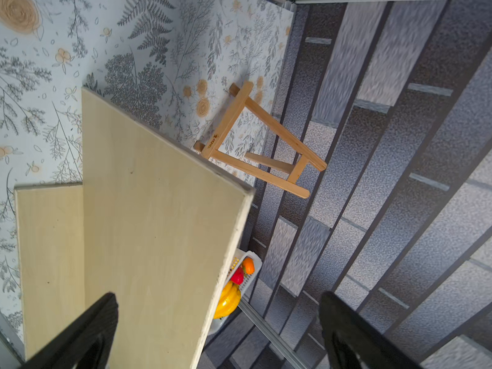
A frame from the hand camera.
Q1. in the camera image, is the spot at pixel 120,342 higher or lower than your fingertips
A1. The spot at pixel 120,342 is lower in the camera image.

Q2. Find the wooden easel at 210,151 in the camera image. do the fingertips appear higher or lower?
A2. The fingertips are lower in the camera image.

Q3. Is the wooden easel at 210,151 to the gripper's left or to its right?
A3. It's left for the wooden easel at 210,151.

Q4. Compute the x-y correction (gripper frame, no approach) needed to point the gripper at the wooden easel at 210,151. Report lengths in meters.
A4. The alignment correction needed for the wooden easel at 210,151 in gripper coordinates is 0.013 m to the left and 0.062 m down.

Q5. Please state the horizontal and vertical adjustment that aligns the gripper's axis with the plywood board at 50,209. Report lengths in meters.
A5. The gripper should go 0.265 m to the left and 0.096 m down.

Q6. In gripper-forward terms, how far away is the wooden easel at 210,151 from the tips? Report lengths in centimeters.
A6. Roughly 38.0 cm ahead of the tips.

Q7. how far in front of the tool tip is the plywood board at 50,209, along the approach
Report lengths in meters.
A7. Around 0.215 m to go.

